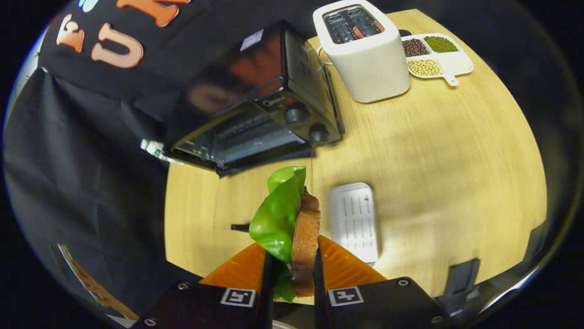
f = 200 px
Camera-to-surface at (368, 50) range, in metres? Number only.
0.221
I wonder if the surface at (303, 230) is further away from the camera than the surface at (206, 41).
nope
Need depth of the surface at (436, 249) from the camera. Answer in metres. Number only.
0.241
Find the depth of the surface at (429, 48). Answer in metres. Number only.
0.299
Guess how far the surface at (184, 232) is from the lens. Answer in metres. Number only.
0.586
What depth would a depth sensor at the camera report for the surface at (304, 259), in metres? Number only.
0.104
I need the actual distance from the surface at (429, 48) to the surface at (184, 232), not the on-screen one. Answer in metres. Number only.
0.947
